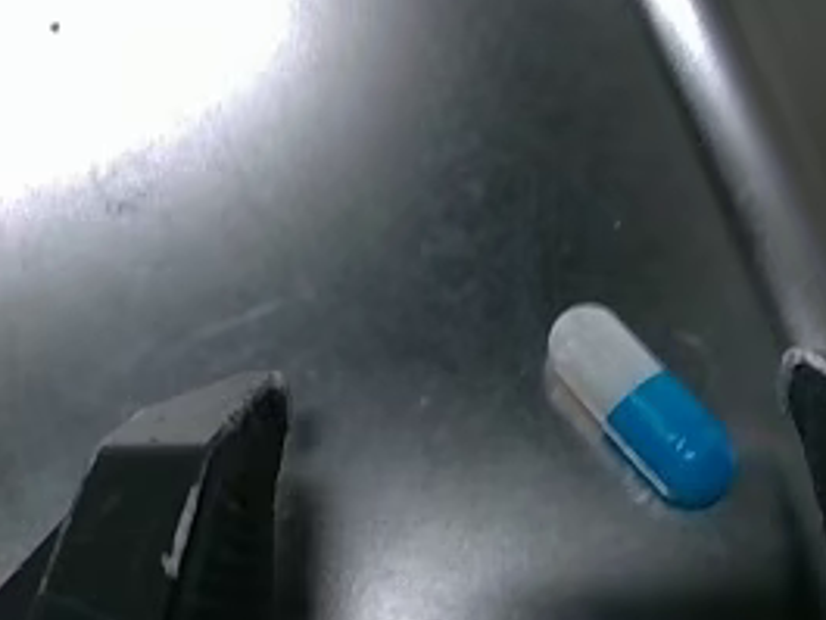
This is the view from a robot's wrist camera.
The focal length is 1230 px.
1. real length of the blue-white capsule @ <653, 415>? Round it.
Around 2 cm
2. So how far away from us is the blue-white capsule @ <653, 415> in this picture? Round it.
Around 10 cm
